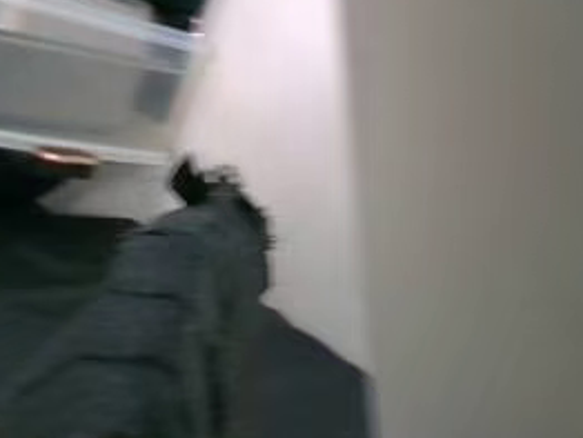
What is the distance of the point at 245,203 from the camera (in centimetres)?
10.4

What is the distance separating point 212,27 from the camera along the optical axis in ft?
3.250

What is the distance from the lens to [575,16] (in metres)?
0.042

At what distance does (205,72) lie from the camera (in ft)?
3.259

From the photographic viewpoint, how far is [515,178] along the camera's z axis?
0.047 meters

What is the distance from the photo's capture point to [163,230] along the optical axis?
93 mm

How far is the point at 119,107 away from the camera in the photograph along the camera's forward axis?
93.8 centimetres

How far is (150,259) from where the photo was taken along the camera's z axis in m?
0.086

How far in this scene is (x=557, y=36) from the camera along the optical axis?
0.043 meters
